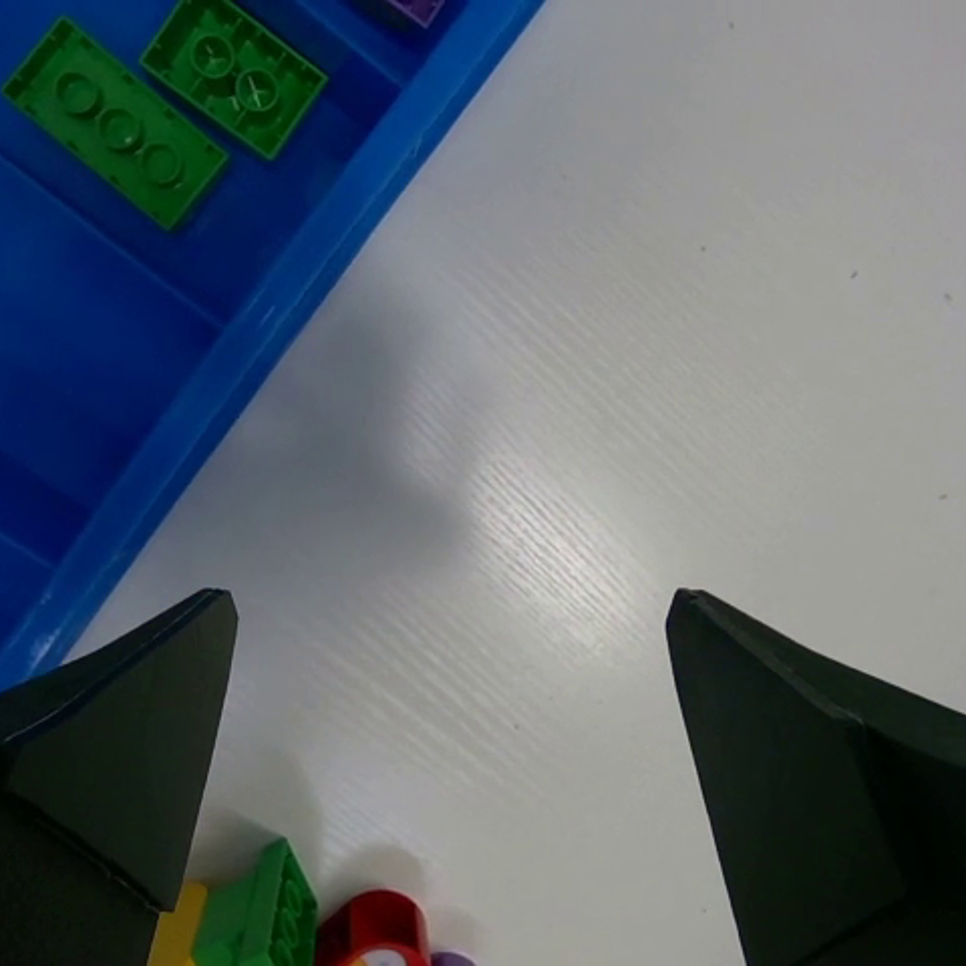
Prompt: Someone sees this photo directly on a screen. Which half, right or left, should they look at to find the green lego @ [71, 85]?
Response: left

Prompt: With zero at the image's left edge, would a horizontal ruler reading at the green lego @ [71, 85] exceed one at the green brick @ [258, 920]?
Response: no

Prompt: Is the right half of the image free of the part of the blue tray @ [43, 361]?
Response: yes

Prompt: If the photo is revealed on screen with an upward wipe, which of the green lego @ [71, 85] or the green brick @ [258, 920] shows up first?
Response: the green brick

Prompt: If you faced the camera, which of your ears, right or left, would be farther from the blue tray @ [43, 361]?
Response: left

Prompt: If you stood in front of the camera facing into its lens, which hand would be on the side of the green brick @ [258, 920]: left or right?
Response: right

